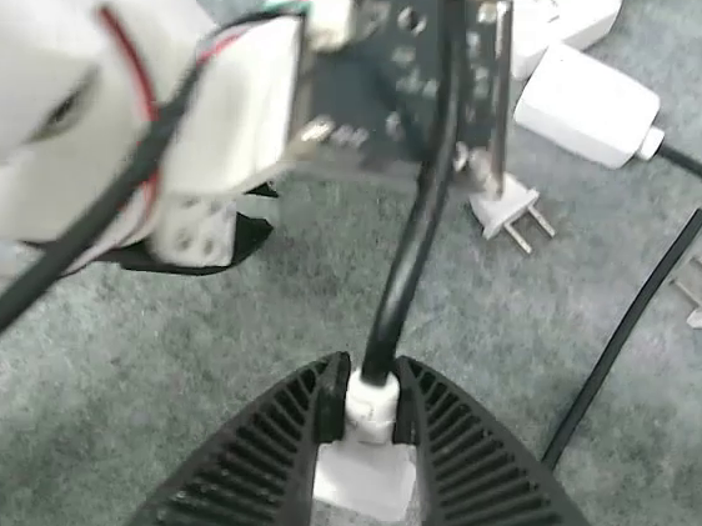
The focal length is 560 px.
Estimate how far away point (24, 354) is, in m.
0.210
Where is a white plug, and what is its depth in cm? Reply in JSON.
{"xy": [577, 103], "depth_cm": 21.8}
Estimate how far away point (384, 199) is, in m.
0.228
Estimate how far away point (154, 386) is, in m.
0.207
